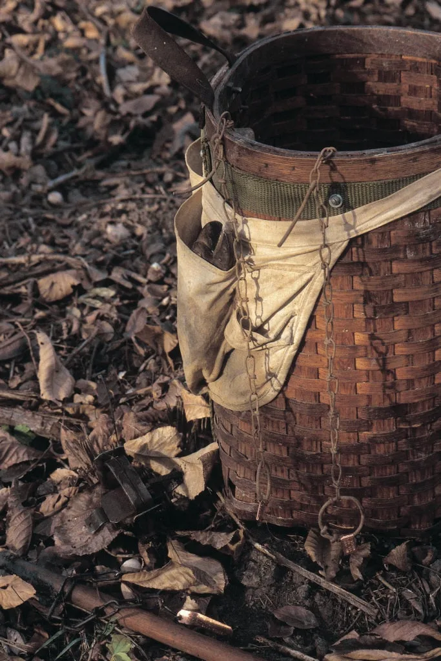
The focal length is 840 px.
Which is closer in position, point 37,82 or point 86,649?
point 86,649

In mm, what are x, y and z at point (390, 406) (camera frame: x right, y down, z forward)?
(443, 197, 2188)

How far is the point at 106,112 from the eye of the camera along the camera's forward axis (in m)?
4.31

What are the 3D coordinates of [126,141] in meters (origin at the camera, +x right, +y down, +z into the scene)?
(-0.48, -0.96, 4.28)

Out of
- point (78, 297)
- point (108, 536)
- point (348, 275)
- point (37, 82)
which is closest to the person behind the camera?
point (348, 275)

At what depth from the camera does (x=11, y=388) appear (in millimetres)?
2953

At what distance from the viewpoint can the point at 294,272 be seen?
2018 mm

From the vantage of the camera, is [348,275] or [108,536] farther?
[108,536]

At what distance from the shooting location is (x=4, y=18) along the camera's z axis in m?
4.88

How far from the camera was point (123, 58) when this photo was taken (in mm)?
4695

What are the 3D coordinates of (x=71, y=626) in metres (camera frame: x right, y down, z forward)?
(-0.40, 0.79, 2.26)

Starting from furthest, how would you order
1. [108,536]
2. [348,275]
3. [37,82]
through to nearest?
[37,82] → [108,536] → [348,275]

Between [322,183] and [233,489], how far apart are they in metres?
1.11

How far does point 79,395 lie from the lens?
288 cm

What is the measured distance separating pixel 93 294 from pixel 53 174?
1068 mm

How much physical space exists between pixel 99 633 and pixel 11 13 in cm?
391

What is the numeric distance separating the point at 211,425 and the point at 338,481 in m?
0.59

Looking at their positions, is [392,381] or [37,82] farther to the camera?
[37,82]

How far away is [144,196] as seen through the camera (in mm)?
3861

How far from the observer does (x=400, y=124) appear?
102 inches

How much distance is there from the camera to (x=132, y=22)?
4.83m

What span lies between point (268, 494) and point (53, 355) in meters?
1.00

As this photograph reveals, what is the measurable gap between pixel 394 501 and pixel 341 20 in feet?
11.1
